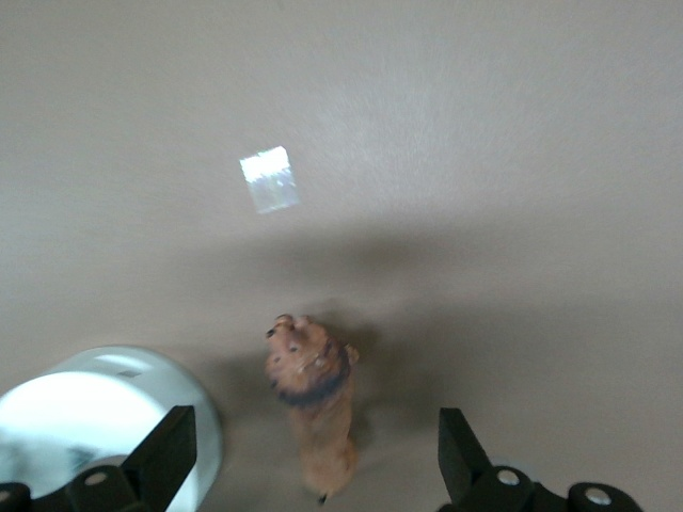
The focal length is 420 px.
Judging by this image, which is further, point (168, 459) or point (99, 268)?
point (99, 268)

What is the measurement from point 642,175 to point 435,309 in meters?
0.122

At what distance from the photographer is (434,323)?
222 millimetres

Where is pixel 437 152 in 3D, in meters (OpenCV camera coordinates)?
(0.046, -0.055, 0.208)

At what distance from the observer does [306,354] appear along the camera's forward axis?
156mm

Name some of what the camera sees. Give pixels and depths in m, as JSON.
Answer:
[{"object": "lion statue", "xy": [316, 411], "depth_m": 0.167}]

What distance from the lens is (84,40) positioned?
208 millimetres

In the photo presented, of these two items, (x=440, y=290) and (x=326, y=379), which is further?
(x=440, y=290)

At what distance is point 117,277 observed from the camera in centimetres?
22.7

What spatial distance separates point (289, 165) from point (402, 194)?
60mm

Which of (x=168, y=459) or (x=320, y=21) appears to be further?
(x=320, y=21)

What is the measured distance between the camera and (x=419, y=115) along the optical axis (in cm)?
20.6

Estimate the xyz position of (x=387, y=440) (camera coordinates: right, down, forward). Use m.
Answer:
(0.024, 0.102, 0.234)

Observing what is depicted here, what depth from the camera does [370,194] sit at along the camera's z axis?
0.698 ft

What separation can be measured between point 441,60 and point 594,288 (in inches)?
5.54

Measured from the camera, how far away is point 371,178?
0.694 ft

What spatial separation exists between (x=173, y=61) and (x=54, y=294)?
0.144 meters

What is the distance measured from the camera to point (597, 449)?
0.746 feet
